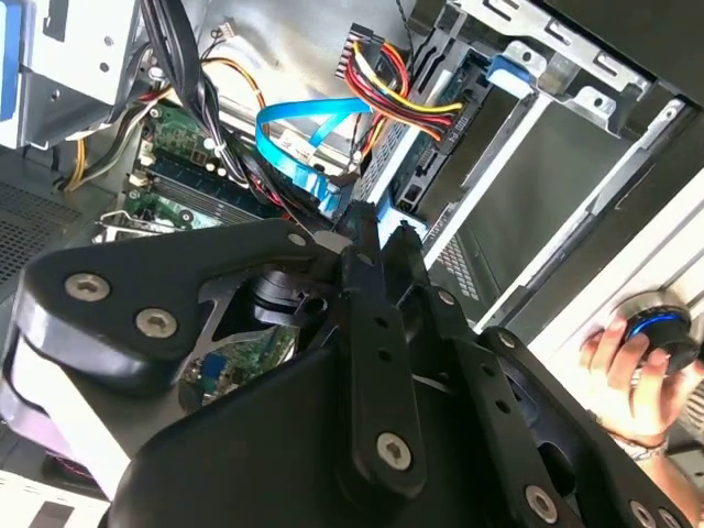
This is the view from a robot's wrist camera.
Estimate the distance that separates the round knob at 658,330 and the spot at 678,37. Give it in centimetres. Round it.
Around 34 centimetres.
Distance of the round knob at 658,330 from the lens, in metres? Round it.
Around 0.40 metres.
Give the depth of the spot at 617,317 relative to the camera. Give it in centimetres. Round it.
Around 42 centimetres.
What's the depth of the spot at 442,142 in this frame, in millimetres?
Around 177 millimetres.
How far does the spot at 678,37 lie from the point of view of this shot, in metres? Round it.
Around 0.14 metres.
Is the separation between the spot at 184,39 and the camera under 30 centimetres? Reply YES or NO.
YES.
